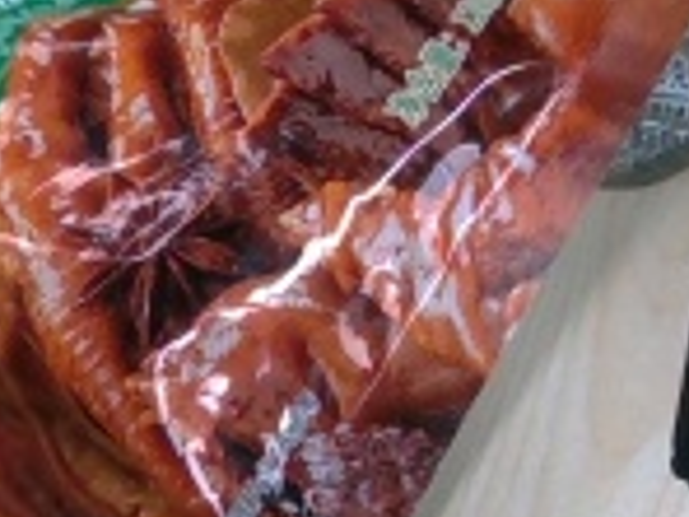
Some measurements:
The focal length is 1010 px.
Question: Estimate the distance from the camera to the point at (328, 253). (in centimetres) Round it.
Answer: I'd estimate 17 cm.

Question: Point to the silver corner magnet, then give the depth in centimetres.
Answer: I can't see the silver corner magnet here.

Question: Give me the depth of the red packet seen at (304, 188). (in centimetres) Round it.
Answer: It's roughly 17 cm from the lens.

